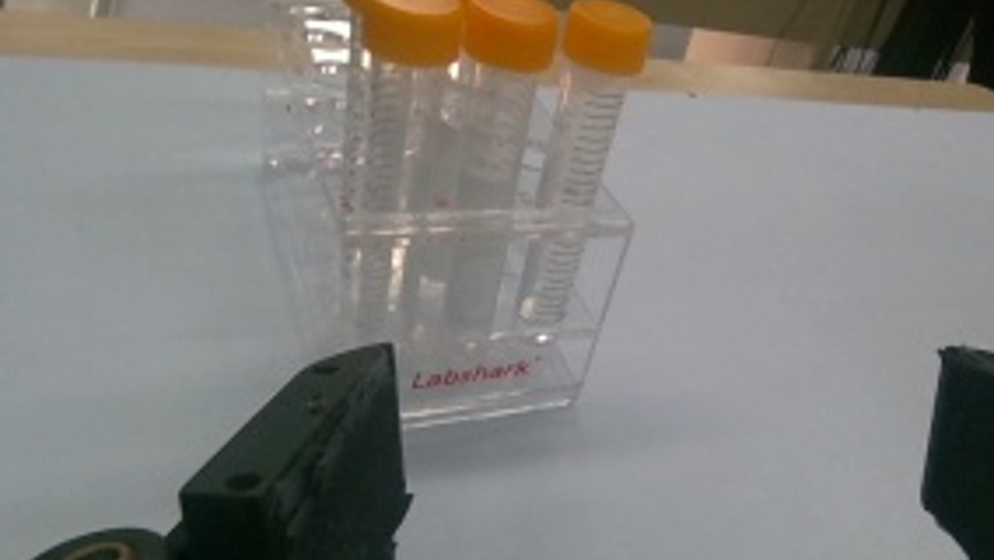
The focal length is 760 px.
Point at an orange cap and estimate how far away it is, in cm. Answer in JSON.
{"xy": [607, 40], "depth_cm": 17.6}
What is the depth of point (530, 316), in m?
0.224
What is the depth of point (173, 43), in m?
0.418
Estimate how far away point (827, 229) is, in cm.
39.1
